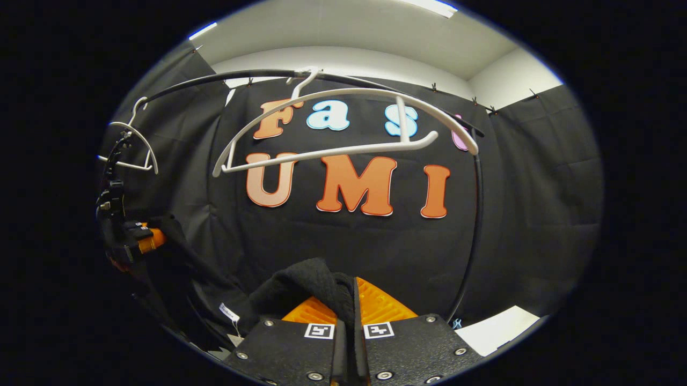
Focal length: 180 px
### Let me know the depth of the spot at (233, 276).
~75 centimeters

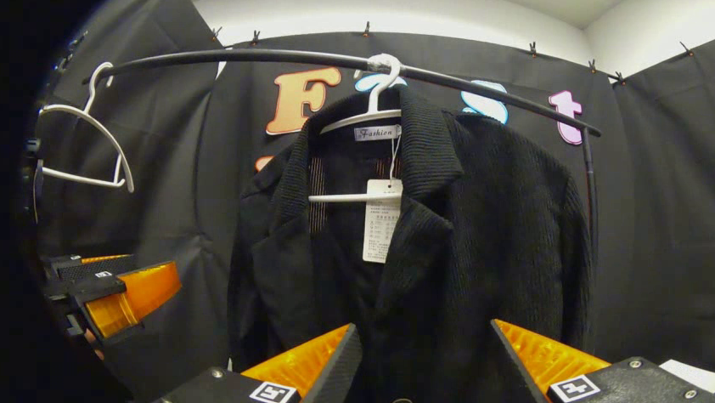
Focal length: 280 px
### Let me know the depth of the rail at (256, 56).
~29 centimeters

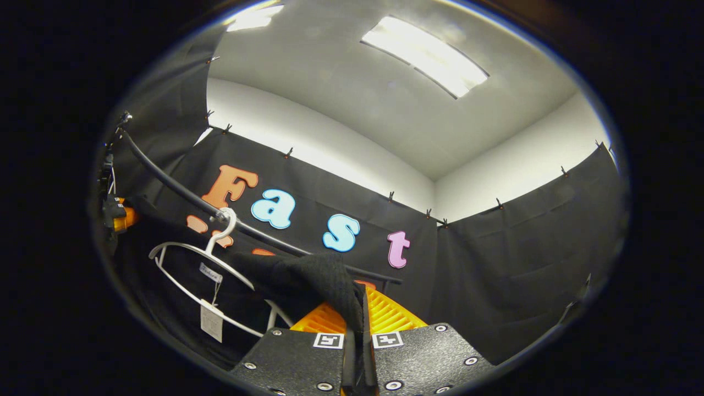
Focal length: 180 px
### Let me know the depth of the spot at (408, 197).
~180 centimeters

